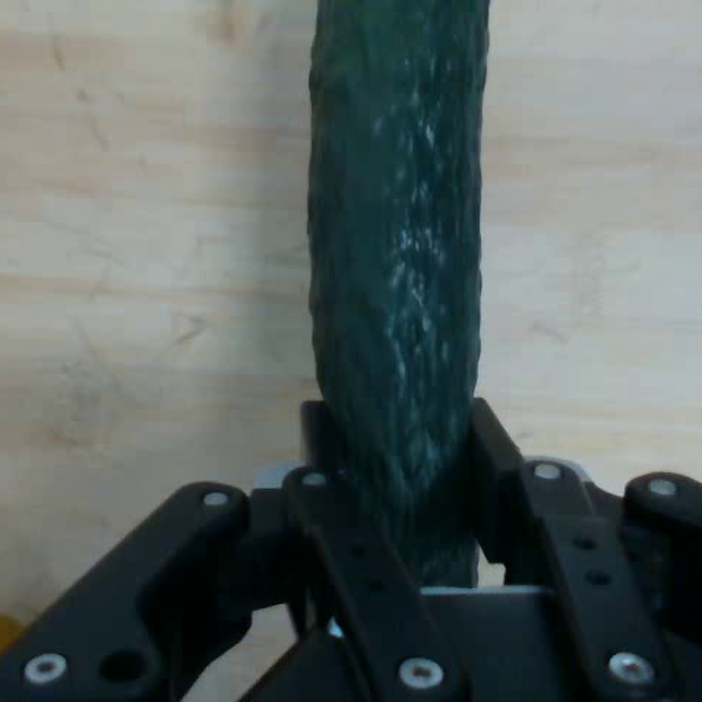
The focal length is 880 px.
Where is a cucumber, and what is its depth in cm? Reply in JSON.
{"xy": [399, 263], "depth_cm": 16.4}
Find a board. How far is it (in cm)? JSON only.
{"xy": [50, 293], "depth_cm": 23.9}
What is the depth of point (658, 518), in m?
0.140
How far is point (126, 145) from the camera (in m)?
0.242
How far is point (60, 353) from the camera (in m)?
0.237
